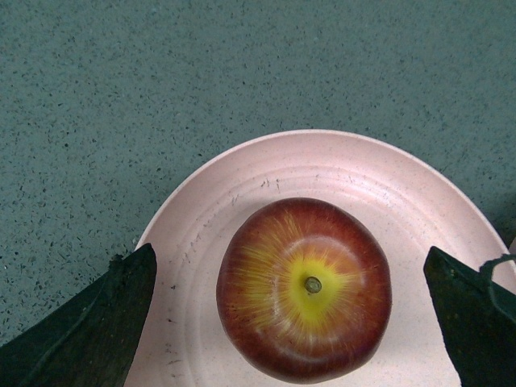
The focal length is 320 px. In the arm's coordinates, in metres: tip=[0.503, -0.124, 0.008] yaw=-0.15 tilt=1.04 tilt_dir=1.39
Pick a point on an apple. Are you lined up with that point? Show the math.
Apple: at (305, 296)
Spot straight below the gripper: (280, 276)
Gap right in the image ≈ 0.010 m
Gap up in the image ≈ -0.006 m
Image right, in the arm's axes = (cos(yaw), sin(yaw)) = (cos(-0.15), sin(-0.15)) = (0.989, -0.149)
Image up, in the arm's axes = (-sin(yaw), cos(yaw)) = (0.149, 0.989)
Move = gap right × image right + gap up × image up = 0.010 × (0.989, -0.149) + (-0.006) × (0.149, 0.989) = (0.009, -0.007) m
Target = tip + move = (0.503, -0.124) + (0.009, -0.007) = (0.512, -0.131) m
Length of the move = √(0.009² + (-0.007)²) = 0.011 m
Lined up (within 0.02 m)? 0.011 < 0.02, so yes
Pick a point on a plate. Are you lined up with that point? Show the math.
Plate: at (414, 211)
Spot straight below the gripper: (280, 276)
Gap right in the image ≈ 0.098 m
Gap up in the image ≈ 0.062 m
Image right, in the arm's axes = (cos(yaw), sin(yaw)) = (cos(-0.15), sin(-0.15)) = (0.989, -0.149)
Image up, in the arm's axes = (-sin(yaw), cos(yaw)) = (0.149, 0.989)
Move = gap right × image right + gap up × image up = 0.098 × (0.989, -0.149) + 0.062 × (0.149, 0.989) = (0.106, 0.047) m
Target = tip + move = (0.503, -0.124) + (0.106, 0.047) = (0.609, -0.077) m
Length of the move = √(0.106² + 0.047²) = 0.116 m
Lined up (within 0.02 m)? 0.116 ≥ 0.02, so no
